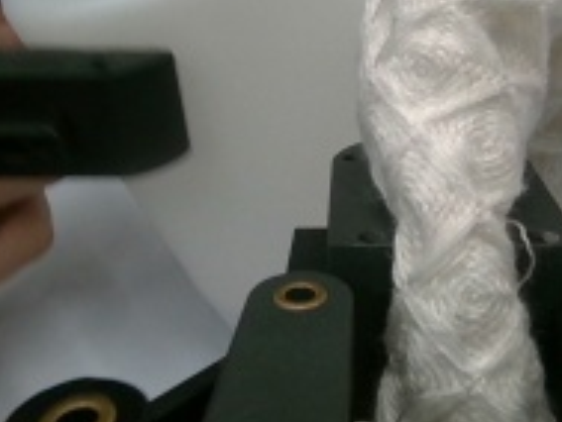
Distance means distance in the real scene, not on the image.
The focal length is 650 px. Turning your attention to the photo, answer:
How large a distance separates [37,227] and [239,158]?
0.097m

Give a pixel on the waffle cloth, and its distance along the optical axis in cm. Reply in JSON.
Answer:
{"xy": [533, 102], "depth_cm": 7.5}

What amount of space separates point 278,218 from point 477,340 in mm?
92

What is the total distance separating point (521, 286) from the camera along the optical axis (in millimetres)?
77

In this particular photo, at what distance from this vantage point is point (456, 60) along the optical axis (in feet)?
0.232

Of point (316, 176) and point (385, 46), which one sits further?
point (316, 176)

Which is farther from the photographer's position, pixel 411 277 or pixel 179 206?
pixel 179 206

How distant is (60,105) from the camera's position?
122mm

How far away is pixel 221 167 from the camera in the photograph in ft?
0.484

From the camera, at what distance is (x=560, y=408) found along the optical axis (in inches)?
2.89

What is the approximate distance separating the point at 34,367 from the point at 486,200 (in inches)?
8.30

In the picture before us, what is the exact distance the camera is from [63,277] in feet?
0.892

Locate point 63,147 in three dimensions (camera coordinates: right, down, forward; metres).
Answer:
(-0.040, -0.012, 0.126)

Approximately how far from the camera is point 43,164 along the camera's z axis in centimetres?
13.1

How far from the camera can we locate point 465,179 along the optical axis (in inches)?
2.76

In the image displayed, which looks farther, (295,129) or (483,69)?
(295,129)

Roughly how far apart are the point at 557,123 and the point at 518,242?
0.088 ft

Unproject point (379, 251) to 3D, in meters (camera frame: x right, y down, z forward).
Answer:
(0.012, 0.005, 0.078)
